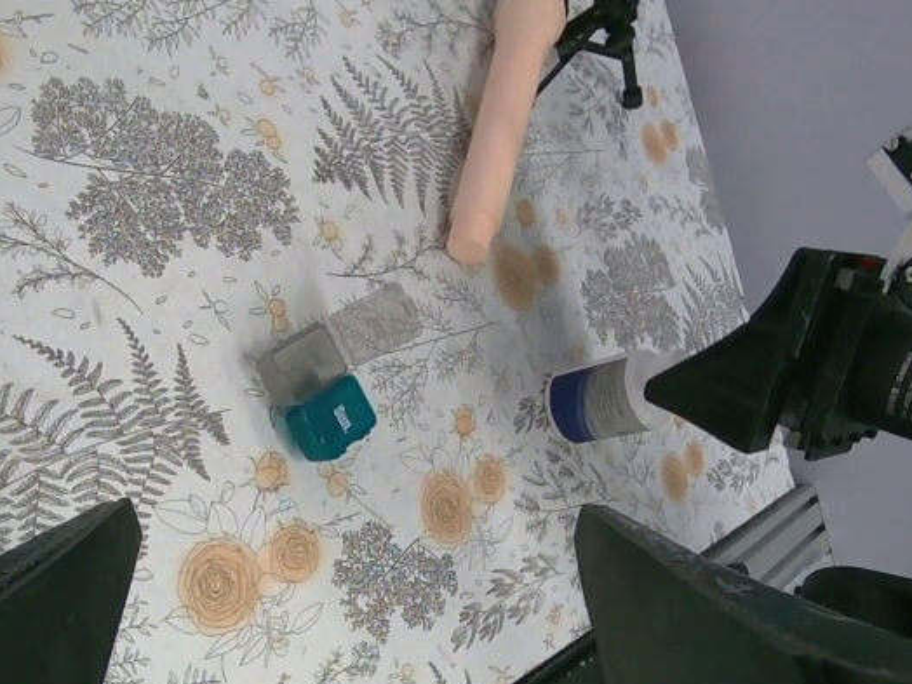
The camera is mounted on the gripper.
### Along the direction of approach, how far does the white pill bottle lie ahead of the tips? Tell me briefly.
223 mm forward.

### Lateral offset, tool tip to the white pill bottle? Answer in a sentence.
I'd say 146 mm to the right.

